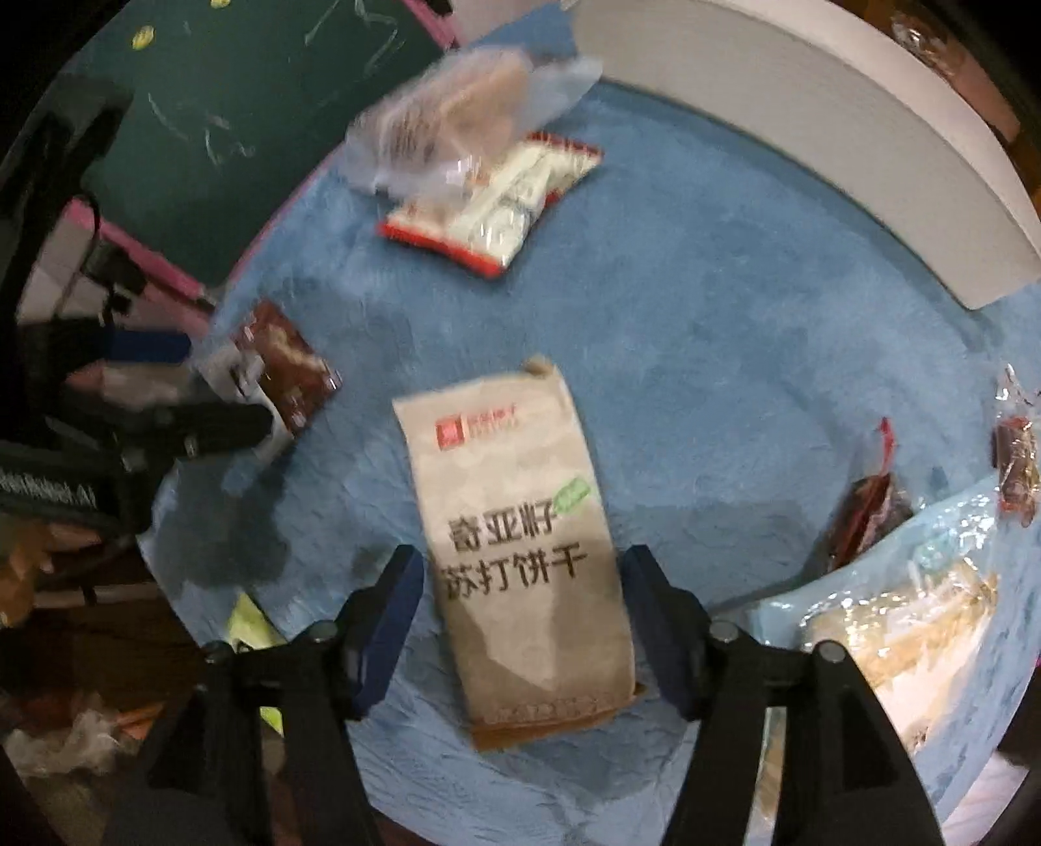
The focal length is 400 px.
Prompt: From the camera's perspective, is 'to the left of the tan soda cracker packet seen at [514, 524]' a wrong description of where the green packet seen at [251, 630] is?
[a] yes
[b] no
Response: b

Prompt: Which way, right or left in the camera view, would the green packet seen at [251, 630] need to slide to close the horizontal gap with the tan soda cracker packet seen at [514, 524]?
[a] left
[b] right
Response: b

